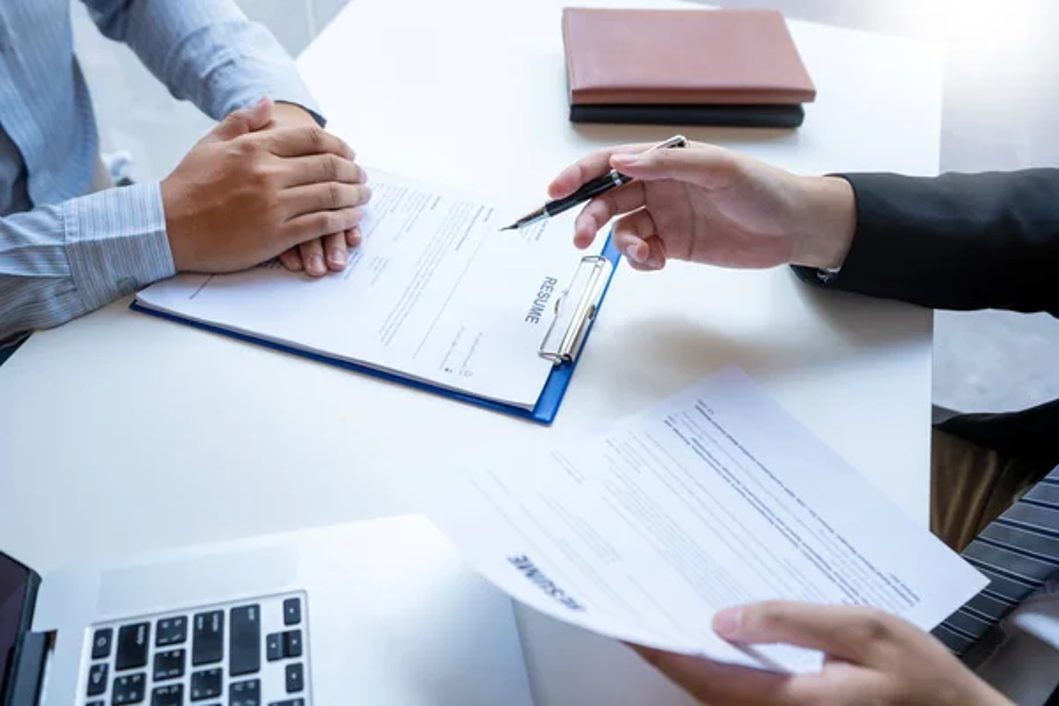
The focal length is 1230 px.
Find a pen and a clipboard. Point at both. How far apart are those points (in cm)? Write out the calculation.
Pen: pixel (588, 191), depth ≈ 81.6 cm
Clipboard: pixel (553, 343), depth ≈ 77.2 cm
Offset in the image plane ≈ 10.4 cm
Depth offset = 81.6 − 77.2 = 4.4 cm
Straight-line distance = √(offset in the image plane² + depth offset²) = √(10.4² + 4.4²) = 11.3 cm
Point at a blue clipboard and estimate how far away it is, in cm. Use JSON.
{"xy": [533, 415], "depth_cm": 74.0}
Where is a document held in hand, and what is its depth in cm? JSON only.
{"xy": [698, 528], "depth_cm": 67.5}
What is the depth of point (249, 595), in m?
0.66
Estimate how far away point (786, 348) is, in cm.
78.7
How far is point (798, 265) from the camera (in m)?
0.83
